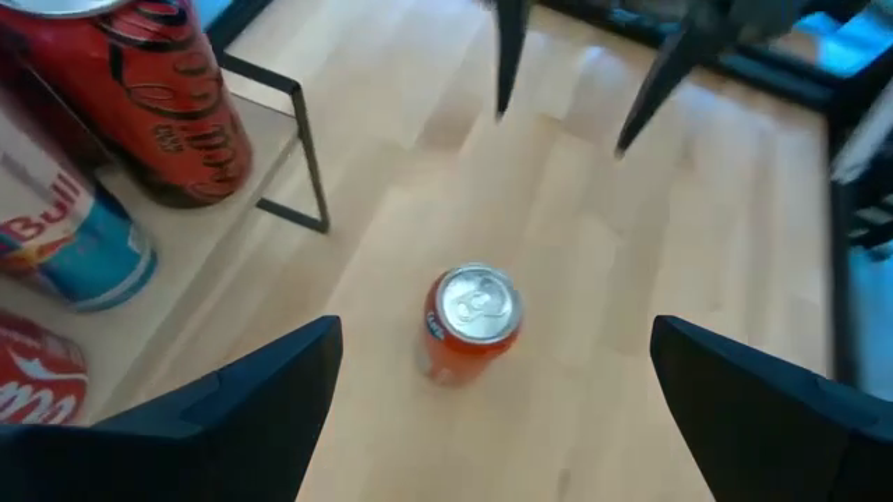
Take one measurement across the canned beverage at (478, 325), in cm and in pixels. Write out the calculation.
Physical span: about 5.8 cm
Endpoints: (425, 319), (517, 331)
Span in the image = sqrt((517 - 425)^2 + (331 - 319)^2) = 93 px
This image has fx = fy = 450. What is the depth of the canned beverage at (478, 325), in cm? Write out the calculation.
Depth = focal length * physical span / span in the image = 450 * 5.8 / 93 = 28.1 cm
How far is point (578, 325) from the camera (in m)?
0.418
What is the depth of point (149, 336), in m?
0.222
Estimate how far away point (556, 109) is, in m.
0.534
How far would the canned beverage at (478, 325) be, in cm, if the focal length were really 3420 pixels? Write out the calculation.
Depth = focal length * physical span / span in the image = 3420 * 5.8 / 93 = 213.3 cm
